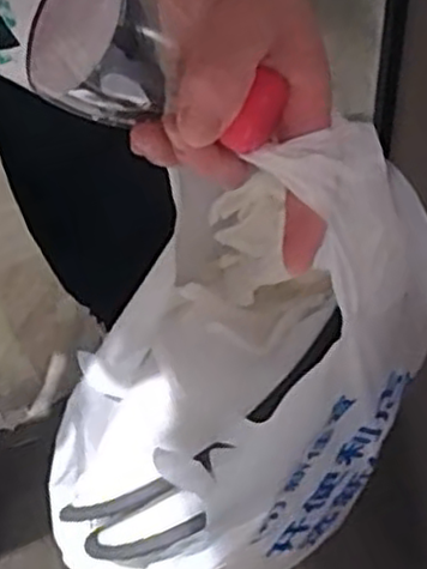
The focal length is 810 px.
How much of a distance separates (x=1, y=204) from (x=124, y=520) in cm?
74.0

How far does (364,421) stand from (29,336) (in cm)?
63.9

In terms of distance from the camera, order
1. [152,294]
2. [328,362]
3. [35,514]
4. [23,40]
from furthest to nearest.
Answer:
1. [35,514]
2. [152,294]
3. [328,362]
4. [23,40]

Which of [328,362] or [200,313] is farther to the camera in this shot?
[200,313]

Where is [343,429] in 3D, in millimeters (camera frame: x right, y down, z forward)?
(69, 77, 448)

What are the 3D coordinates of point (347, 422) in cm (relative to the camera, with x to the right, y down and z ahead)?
(7.1, 7.3, 44.5)

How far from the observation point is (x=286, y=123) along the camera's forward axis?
0.308m

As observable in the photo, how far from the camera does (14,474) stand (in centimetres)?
92.2

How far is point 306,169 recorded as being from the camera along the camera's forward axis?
1.004ft

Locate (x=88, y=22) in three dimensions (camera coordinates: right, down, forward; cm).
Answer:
(-5.5, -11.4, 34.1)

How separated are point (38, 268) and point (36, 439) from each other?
22.9cm

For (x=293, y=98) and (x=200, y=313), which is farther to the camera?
(x=200, y=313)

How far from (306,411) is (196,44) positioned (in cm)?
20.7

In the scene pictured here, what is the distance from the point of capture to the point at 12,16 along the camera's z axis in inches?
11.45

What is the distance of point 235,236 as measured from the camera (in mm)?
467

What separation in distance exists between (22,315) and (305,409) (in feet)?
2.239

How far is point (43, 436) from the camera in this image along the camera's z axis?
942mm

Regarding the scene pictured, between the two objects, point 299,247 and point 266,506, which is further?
point 266,506

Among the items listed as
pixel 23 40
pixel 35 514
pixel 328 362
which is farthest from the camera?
pixel 35 514

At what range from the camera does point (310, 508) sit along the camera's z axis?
1.593ft

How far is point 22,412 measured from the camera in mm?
957

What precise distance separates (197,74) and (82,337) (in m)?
0.772

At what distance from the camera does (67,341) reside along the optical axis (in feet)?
3.318
